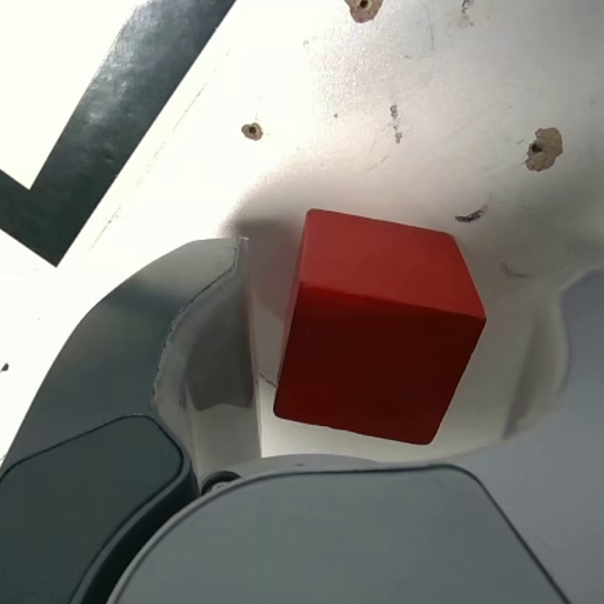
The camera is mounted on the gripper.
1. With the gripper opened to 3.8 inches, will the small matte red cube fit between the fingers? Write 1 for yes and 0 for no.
1
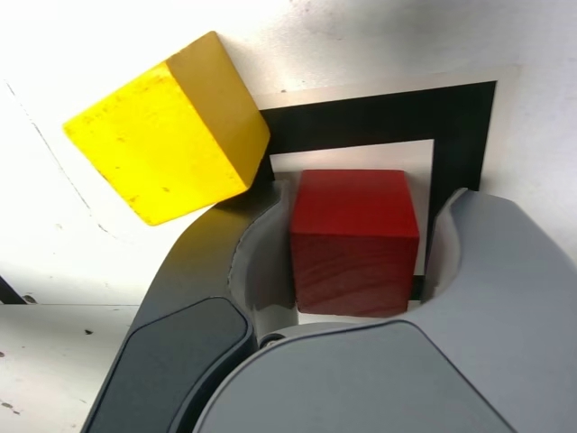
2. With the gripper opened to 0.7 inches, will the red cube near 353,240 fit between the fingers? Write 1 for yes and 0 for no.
0
